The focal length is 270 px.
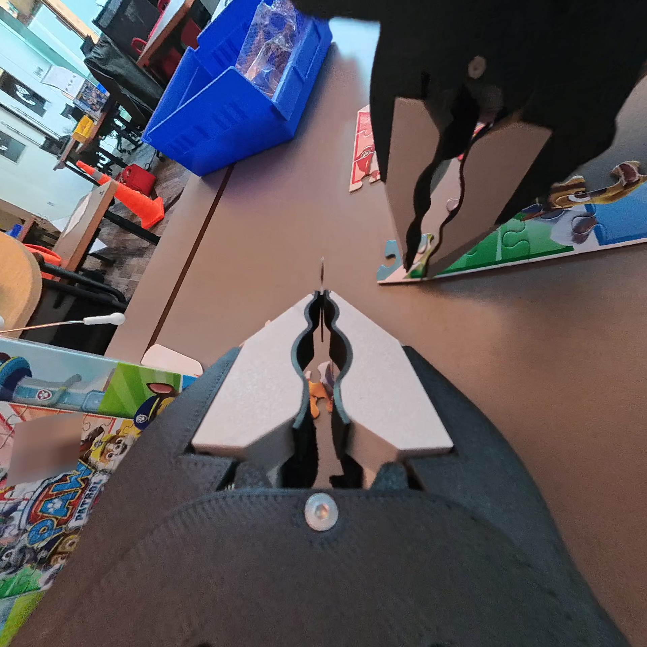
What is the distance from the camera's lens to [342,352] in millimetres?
100

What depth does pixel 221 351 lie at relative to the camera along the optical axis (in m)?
0.306

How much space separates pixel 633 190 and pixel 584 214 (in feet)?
0.072

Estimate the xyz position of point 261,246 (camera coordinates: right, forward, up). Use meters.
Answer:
(-0.076, 0.331, 0.094)

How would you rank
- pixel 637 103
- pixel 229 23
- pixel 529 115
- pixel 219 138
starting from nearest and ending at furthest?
pixel 529 115, pixel 637 103, pixel 219 138, pixel 229 23

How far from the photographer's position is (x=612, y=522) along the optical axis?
11.4cm

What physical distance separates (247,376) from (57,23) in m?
8.269

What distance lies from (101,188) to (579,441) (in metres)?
1.929

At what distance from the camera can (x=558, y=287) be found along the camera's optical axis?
0.151m

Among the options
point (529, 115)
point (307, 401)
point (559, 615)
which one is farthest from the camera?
point (529, 115)

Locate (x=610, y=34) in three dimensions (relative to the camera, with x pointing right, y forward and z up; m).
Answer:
(0.081, 0.076, 0.081)

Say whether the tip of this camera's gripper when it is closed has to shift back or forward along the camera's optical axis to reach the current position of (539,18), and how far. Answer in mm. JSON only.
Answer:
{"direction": "back", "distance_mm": 70}

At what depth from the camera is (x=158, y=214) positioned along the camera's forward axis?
9.280ft

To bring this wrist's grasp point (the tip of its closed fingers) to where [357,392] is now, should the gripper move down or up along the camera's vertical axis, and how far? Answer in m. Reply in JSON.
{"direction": "down", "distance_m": 0.035}

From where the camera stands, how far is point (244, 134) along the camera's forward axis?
15.20 inches

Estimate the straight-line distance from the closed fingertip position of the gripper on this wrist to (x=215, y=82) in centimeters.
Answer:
33.3

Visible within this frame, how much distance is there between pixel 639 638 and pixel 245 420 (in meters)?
0.169

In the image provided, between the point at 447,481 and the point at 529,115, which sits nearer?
the point at 447,481

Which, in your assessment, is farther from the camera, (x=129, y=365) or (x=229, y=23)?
(x=229, y=23)

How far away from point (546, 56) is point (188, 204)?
565 mm

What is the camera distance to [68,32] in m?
4.755

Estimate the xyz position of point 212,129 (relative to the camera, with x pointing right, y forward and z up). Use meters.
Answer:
(-0.160, 0.394, 0.281)

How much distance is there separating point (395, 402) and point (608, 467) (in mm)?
122

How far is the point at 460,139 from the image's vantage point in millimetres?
133

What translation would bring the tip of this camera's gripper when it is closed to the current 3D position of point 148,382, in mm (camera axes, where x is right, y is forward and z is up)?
(-139, 64, -62)

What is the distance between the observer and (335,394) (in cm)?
7.7
